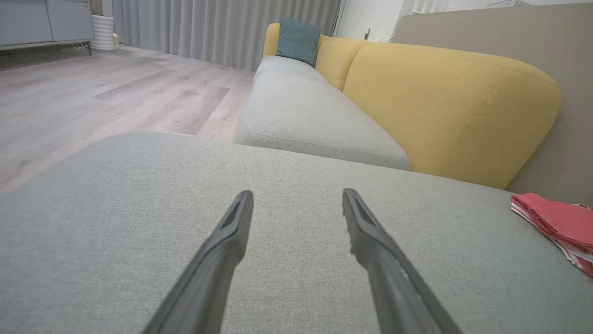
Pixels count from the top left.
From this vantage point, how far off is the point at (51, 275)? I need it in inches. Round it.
7 in

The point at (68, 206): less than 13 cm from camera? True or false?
False

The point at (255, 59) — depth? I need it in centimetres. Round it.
337 cm

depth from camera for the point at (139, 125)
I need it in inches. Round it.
48 in

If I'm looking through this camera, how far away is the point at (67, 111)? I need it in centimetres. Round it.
117 cm

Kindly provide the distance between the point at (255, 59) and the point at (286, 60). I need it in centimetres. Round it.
139 cm

